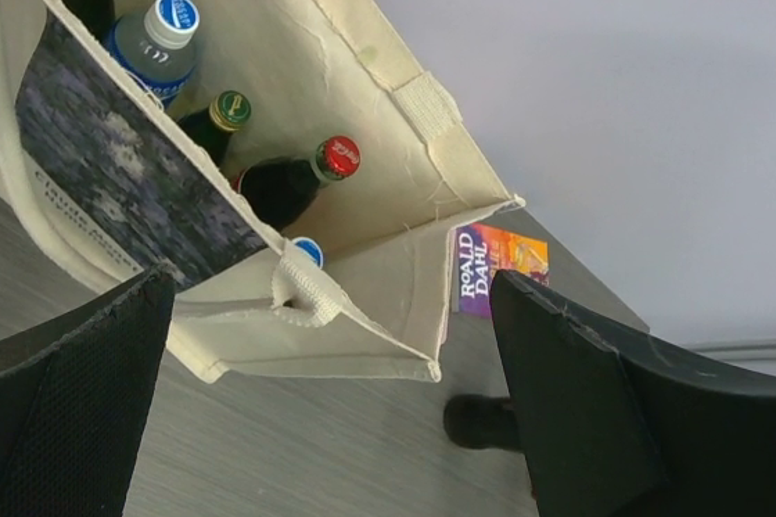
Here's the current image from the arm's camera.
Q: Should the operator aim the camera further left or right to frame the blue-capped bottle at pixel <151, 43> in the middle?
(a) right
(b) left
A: (b) left
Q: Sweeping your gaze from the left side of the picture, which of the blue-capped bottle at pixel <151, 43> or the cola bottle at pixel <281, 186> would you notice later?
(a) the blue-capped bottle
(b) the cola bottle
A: (b) the cola bottle
